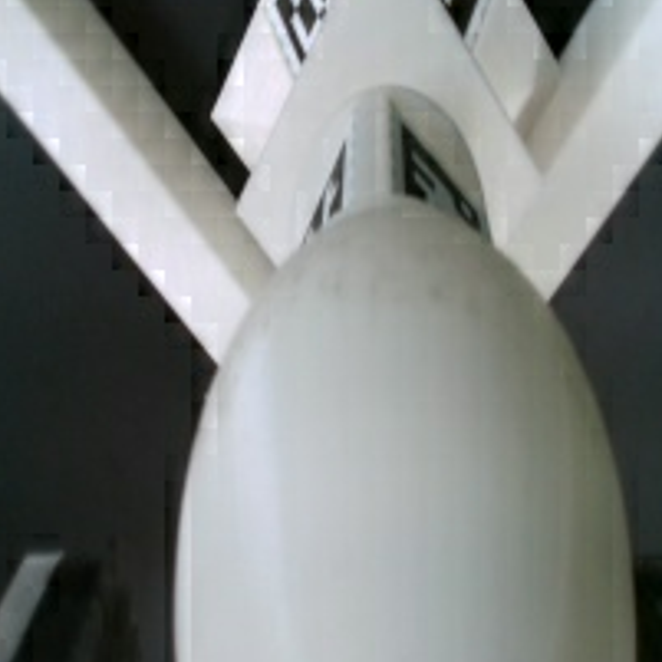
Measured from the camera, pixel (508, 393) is 6cm away.
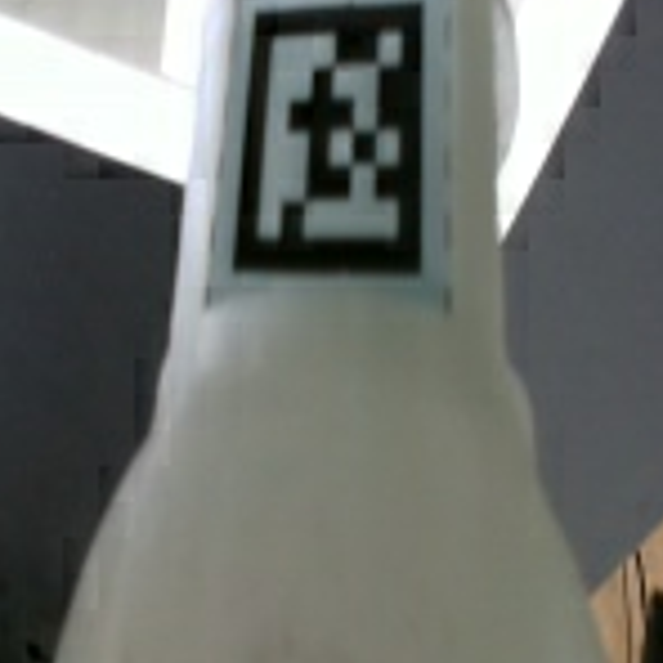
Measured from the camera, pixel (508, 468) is 7cm away.
